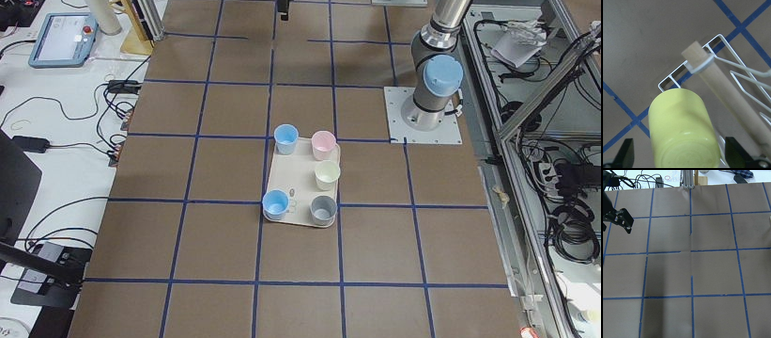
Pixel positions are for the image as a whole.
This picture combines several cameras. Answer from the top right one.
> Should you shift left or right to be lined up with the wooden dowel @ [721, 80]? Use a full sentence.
With the gripper as reference, the wooden dowel @ [721, 80] sits to the right.
